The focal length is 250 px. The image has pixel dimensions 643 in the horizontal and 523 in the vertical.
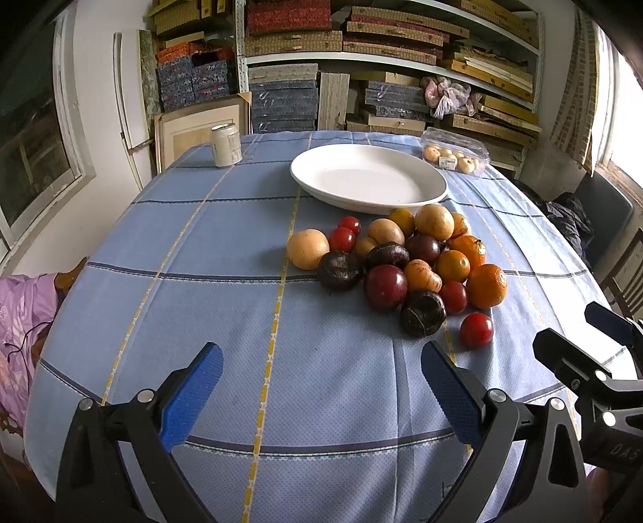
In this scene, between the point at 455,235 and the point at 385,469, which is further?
the point at 455,235

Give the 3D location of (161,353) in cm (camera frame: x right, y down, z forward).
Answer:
(-14.8, 7.3, 18.3)

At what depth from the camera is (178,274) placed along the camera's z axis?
25.0 centimetres

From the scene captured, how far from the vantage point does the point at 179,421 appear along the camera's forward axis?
6.4cm

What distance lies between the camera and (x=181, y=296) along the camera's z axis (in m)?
0.230

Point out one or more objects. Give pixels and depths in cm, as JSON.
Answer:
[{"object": "drink can", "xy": [226, 145], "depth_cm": 42.9}, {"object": "empty white plate", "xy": [368, 177], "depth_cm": 41.0}]

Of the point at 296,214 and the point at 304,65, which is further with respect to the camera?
the point at 304,65

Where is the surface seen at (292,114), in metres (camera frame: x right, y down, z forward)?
(-0.179, -0.923, 1.216)

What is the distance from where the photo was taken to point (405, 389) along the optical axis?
0.558 feet

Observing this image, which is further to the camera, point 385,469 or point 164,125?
point 164,125

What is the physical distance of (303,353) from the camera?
194mm

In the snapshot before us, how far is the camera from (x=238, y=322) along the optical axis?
0.213 metres

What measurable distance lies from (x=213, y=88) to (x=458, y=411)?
1704 millimetres

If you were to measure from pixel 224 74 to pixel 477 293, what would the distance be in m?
1.627

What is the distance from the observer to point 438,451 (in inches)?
5.17

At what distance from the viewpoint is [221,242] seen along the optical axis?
290mm

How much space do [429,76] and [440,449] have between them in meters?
1.701

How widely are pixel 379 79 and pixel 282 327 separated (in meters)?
1.461
